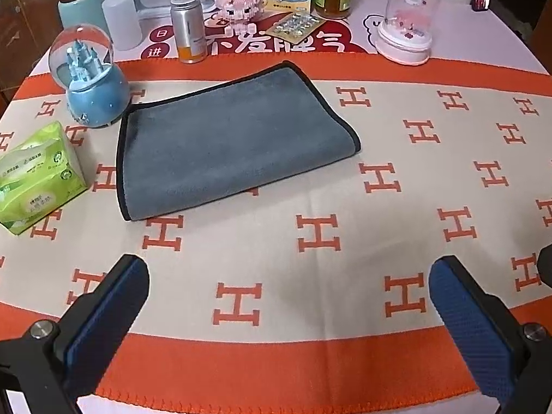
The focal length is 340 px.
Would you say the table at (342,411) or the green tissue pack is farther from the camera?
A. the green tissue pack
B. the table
A. the green tissue pack

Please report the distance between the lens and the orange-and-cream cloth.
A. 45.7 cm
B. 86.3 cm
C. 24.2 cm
A. 45.7 cm

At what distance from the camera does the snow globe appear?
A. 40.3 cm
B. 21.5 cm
A. 40.3 cm

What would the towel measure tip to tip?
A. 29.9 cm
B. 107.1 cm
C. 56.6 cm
A. 29.9 cm

